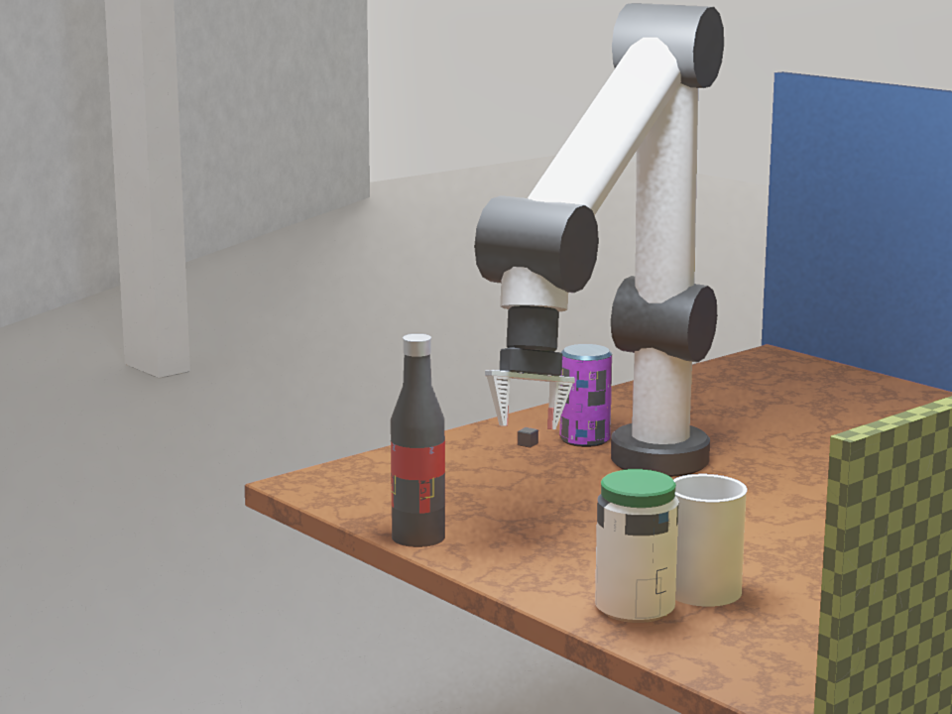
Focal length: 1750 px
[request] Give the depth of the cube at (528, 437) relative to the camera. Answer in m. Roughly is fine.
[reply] 2.2
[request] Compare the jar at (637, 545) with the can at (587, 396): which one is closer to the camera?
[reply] jar
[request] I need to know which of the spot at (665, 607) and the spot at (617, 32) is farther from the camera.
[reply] spot at (617, 32)
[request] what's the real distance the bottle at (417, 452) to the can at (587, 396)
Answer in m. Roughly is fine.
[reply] 0.4
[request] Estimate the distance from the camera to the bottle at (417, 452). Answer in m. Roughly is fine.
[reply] 1.9
